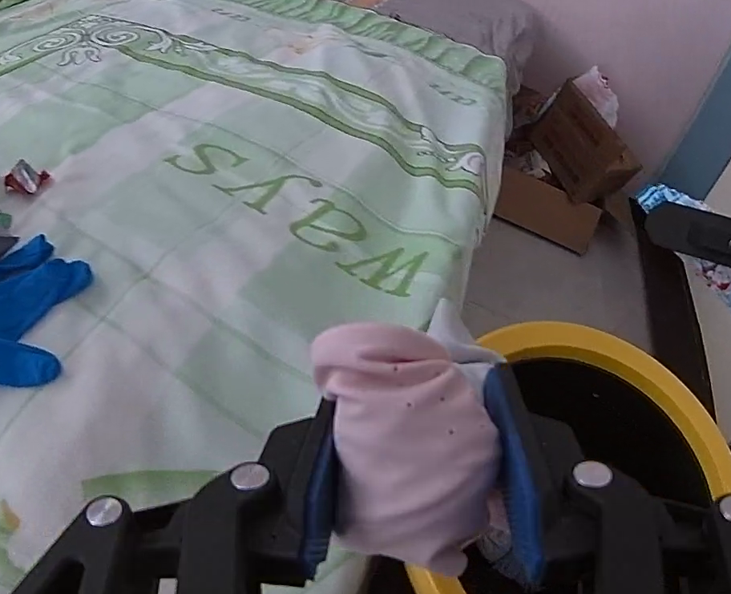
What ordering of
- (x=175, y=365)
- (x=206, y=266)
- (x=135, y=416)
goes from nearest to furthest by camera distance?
(x=135, y=416)
(x=175, y=365)
(x=206, y=266)

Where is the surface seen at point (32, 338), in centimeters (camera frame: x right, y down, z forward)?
(-18.4, 2.6, 22.6)

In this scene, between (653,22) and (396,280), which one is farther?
(653,22)

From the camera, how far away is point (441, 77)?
2.084 ft

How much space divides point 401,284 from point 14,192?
305 mm

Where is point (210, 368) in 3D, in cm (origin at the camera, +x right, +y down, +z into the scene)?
(-8.4, 3.9, 25.6)

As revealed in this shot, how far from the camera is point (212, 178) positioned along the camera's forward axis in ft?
1.193

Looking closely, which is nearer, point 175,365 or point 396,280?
point 175,365

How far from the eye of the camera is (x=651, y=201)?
0.175m

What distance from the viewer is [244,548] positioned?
0.066 m

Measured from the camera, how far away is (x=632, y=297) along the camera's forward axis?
1.307 m

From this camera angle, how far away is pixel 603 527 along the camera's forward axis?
0.062m

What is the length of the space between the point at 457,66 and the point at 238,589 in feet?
2.443

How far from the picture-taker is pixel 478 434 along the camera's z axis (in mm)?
96

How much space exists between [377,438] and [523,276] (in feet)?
4.054

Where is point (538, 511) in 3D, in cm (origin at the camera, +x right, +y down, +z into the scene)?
(2.7, 3.5, 7.1)

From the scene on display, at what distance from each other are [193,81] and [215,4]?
1.048ft

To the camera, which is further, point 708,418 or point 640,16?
point 640,16

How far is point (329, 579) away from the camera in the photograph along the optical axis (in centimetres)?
20.1

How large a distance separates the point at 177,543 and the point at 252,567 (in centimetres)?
1.5

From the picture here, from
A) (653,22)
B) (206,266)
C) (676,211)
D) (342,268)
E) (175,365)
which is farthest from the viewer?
(653,22)

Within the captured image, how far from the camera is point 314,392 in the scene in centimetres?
26.7

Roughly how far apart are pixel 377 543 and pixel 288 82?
0.507 meters
